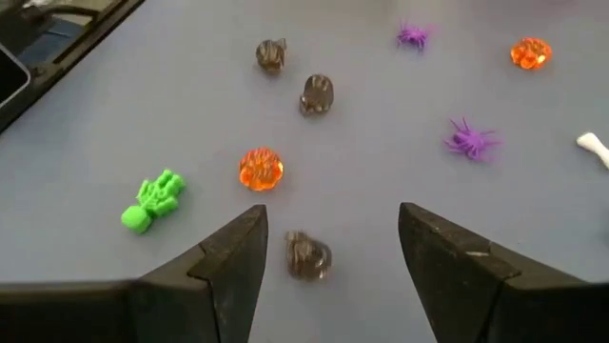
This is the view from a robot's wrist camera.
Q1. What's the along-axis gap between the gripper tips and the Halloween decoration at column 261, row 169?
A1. 59 millimeters

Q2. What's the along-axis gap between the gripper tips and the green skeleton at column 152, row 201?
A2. 42 millimeters

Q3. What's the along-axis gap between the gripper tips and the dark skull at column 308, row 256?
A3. 21 millimeters

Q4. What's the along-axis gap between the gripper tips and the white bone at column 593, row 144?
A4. 76 millimeters

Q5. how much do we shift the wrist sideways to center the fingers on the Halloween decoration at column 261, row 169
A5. left: 33 millimeters

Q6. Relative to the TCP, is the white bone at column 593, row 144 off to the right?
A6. yes

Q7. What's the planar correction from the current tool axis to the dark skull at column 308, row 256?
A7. left: 8 millimeters / down: 28 millimeters

